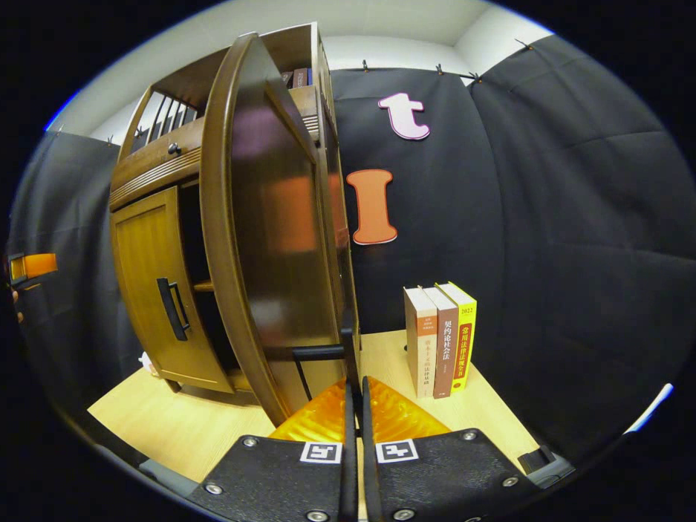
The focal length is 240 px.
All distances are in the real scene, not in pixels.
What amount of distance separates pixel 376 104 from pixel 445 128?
1.082 feet

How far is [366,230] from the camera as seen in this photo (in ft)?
2.92

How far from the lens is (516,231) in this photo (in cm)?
81.2

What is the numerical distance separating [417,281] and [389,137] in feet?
2.27

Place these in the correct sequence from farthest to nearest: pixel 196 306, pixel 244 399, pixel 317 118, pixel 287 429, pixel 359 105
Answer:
pixel 359 105, pixel 244 399, pixel 196 306, pixel 317 118, pixel 287 429

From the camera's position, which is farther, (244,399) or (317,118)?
(244,399)

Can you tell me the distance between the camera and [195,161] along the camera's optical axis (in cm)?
34.1

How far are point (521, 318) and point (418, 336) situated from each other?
0.71m

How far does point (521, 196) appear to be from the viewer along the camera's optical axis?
0.75 m

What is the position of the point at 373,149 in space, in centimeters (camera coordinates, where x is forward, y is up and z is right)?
(86.0, 51.2, 10.0)

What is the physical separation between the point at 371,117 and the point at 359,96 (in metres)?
0.16

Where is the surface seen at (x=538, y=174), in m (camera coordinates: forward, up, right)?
(0.639, 0.392, 0.738)

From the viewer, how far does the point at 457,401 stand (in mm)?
430

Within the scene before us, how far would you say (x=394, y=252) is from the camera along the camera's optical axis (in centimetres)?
91.4

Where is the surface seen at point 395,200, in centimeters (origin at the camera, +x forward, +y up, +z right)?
(88.7, 27.1, 18.5)

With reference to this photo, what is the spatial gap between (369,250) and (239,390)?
702 mm

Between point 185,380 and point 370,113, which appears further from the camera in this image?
point 370,113

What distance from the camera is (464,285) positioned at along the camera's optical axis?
0.92 m

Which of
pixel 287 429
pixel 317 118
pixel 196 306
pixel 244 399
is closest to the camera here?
pixel 287 429

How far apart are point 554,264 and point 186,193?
3.727 feet

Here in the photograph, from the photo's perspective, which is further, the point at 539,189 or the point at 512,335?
the point at 512,335

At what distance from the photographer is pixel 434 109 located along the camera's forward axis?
839 millimetres

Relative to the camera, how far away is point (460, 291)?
494 mm
